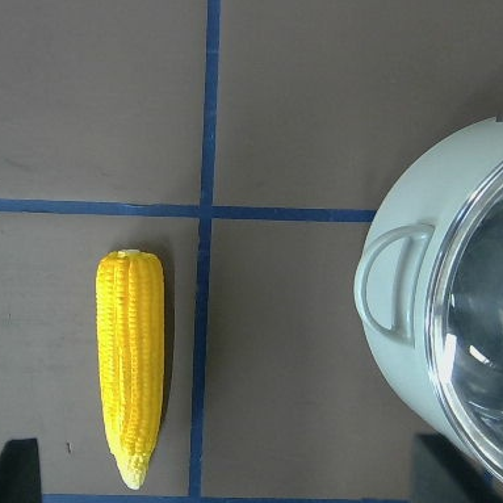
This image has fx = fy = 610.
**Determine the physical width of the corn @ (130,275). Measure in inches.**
~1.9 in

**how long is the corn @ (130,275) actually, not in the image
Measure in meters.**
~0.185 m

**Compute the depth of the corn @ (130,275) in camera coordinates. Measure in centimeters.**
~42.9 cm

